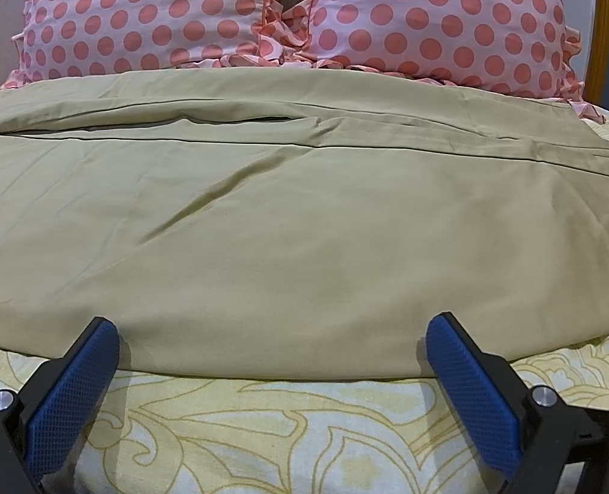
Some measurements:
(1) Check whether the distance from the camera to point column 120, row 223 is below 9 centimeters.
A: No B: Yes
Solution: A
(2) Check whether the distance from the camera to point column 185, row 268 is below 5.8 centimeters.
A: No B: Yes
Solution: A
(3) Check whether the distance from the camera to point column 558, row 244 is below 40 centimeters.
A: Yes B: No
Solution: A
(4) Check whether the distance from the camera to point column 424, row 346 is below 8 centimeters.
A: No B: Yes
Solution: A
